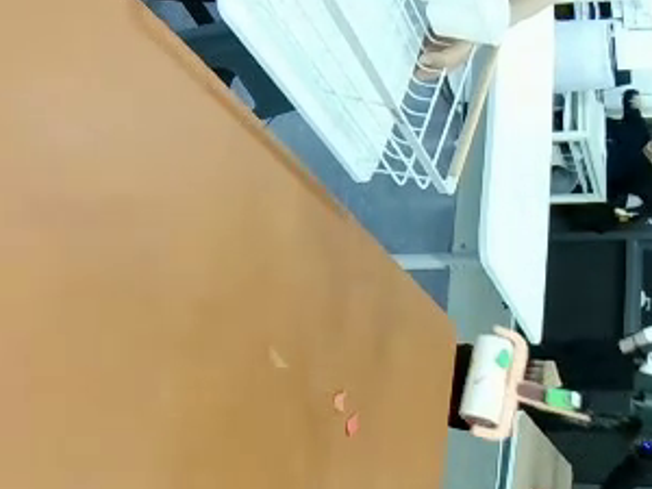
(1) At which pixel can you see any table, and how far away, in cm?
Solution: (x=7, y=292), 47.4 cm
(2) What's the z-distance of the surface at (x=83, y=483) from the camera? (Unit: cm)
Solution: 52.7 cm
